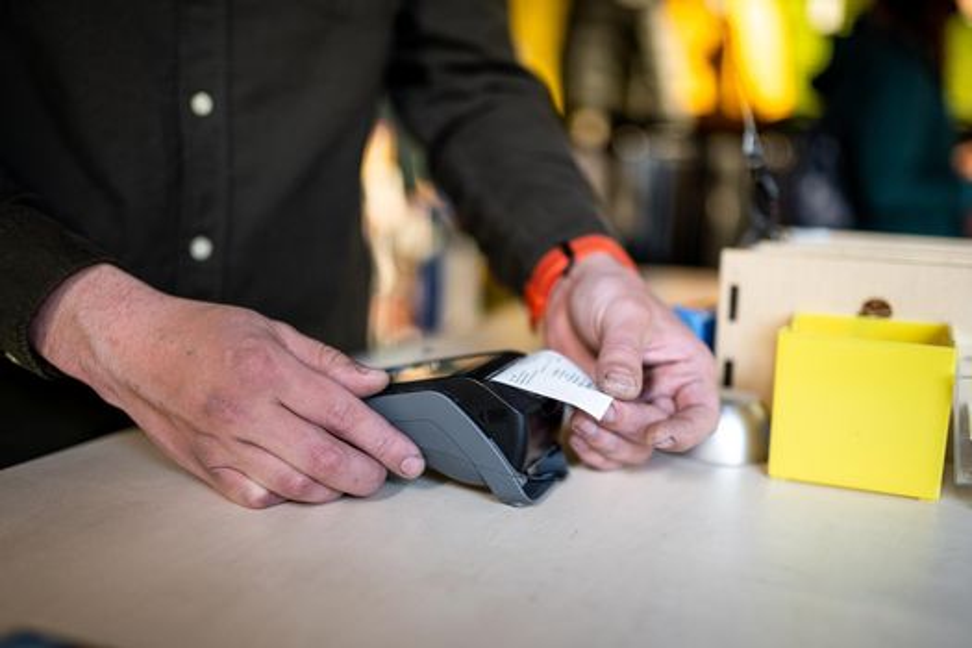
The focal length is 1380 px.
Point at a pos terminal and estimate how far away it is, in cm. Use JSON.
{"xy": [478, 424], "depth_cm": 70.1}
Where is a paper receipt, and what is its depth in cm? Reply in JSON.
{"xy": [556, 382], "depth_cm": 72.6}
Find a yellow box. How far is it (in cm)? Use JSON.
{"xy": [863, 404], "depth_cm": 73.4}
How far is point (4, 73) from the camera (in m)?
0.829
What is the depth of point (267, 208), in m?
0.935
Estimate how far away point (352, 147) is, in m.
1.000
